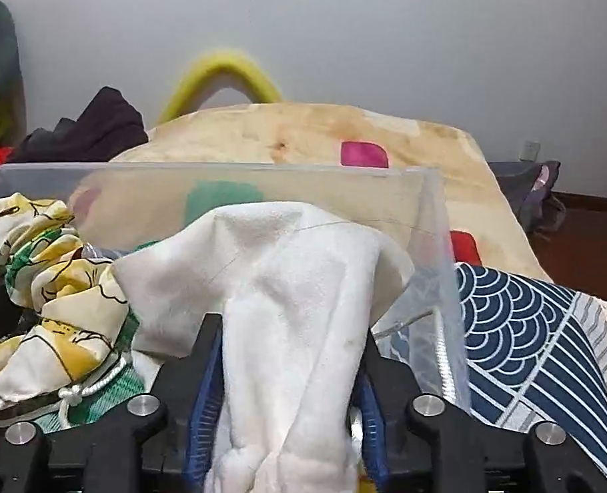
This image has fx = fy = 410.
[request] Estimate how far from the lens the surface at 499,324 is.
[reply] Maybe 19.8 cm.
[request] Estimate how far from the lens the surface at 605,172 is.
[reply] Maybe 157.9 cm.
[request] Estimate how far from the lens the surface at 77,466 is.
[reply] Maybe 6.2 cm.
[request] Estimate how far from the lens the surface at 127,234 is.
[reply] Maybe 20.2 cm.
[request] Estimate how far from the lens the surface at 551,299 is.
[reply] Maybe 21.1 cm.
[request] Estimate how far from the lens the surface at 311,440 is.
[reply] Maybe 7.8 cm.
